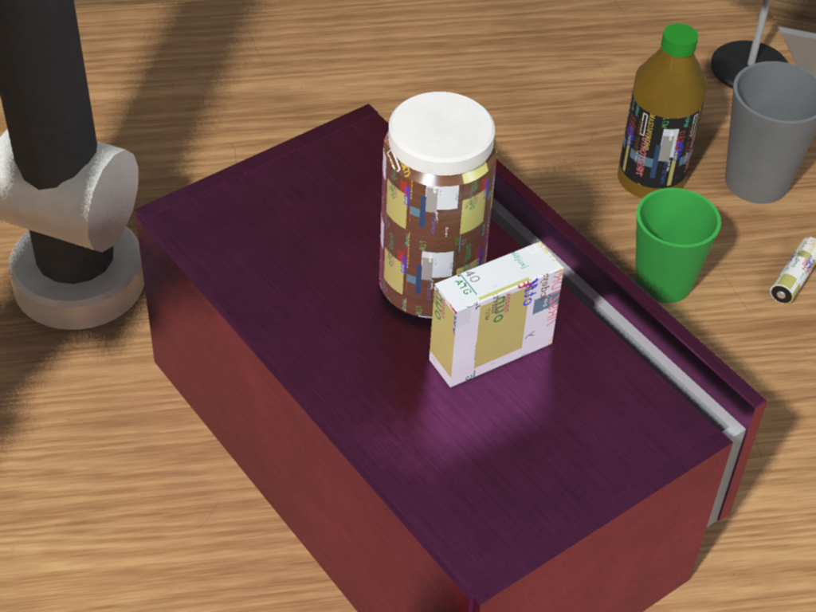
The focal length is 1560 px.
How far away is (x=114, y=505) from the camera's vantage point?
3.872ft

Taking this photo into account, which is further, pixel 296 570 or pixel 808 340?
pixel 808 340

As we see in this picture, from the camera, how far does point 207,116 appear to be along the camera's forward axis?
148.3 centimetres

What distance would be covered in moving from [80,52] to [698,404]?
51.6cm

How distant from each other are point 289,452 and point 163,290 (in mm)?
171

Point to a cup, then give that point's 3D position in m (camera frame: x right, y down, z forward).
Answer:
[677, 225], at (0.233, -0.069, 1.343)

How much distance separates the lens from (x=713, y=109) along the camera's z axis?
4.974 feet

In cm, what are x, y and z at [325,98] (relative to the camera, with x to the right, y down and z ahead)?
(-8.0, -20.1, 150.7)

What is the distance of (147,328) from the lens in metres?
1.301

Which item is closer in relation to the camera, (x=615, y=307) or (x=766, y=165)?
(x=615, y=307)

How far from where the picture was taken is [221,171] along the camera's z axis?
1.188 m

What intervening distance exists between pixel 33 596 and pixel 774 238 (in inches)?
28.10

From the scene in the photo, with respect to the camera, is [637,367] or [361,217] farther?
[361,217]

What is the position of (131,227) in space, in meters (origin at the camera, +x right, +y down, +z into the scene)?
(-0.245, -0.070, 1.380)

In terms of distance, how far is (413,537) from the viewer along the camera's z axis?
38.28 inches

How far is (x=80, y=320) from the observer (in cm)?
128.4

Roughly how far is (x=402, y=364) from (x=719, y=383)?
0.225m

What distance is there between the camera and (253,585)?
3.733 feet
